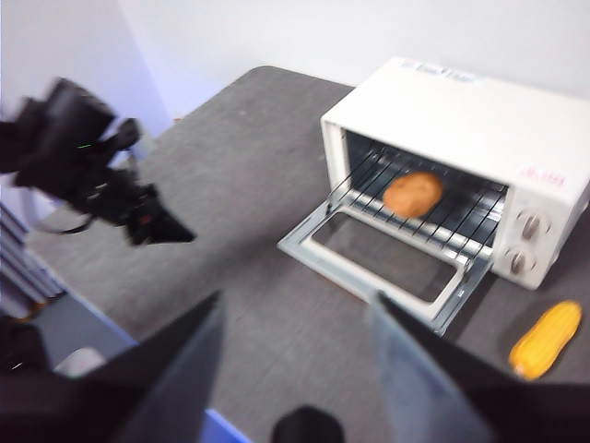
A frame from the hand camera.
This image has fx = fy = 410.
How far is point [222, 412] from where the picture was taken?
55.9 cm
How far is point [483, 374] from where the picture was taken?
8.3 cm
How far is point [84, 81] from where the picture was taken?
146.4 cm
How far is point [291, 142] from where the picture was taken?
94.3 cm
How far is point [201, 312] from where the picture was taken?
10.9 cm
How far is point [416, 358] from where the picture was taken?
9.3 cm
